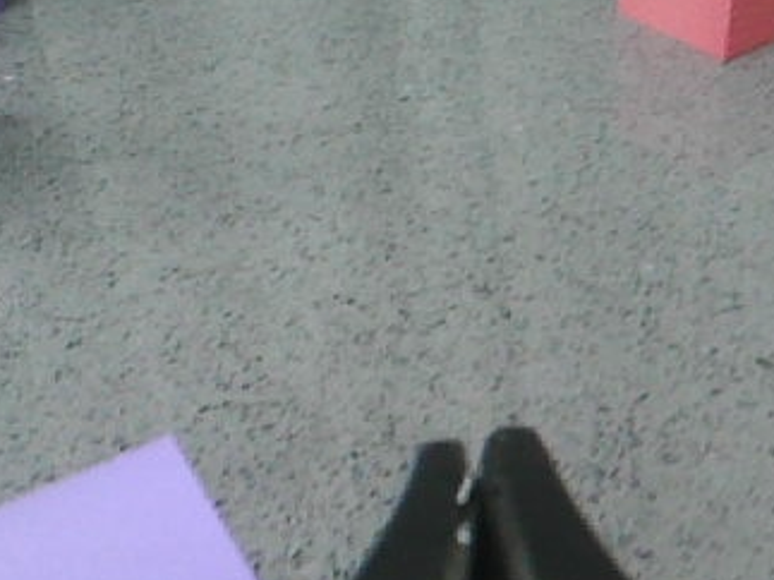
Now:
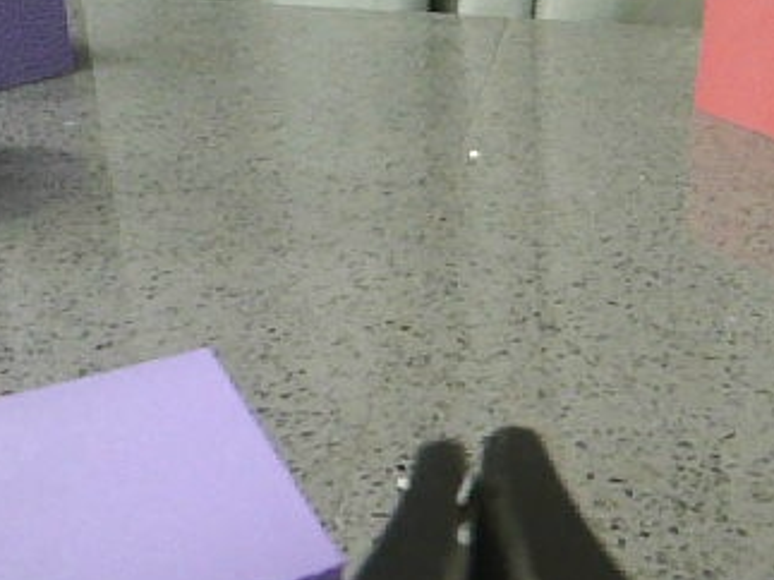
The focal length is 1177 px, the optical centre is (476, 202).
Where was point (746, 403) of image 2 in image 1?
[658, 360]
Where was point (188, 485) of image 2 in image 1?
out of view
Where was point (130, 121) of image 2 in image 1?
[69, 69]
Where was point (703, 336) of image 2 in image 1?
[622, 289]
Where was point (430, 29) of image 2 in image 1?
out of view
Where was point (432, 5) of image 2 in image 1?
out of view
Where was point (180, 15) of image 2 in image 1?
out of view
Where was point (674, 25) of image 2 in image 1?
out of view
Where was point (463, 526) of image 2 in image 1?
on the gripper
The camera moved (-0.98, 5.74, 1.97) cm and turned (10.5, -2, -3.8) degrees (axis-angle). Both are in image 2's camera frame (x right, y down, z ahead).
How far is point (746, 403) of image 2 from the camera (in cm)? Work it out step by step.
Match in image 1: (658, 360)
Lens distortion: small
Without the rotation = (658, 360) rotated by (-10.5, 2, 3.8) degrees = (691, 603)
Disparity in y = 603 - 403 = 200 px
Pixels from centre = 603 - 202 = 401 px
Depth = (focal length × move down - pixels from centre × move ahead) / disparity = (1177 × 5.74 - 401 × 1.97) / 200 = (6755.98 - 789.97) / 200 = 5966.01 / 200 = 29.8 cm
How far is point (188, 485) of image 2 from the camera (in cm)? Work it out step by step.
Match in image 1: out of view, so can't triangulate
Estimated depth ≈ 16.7 cm
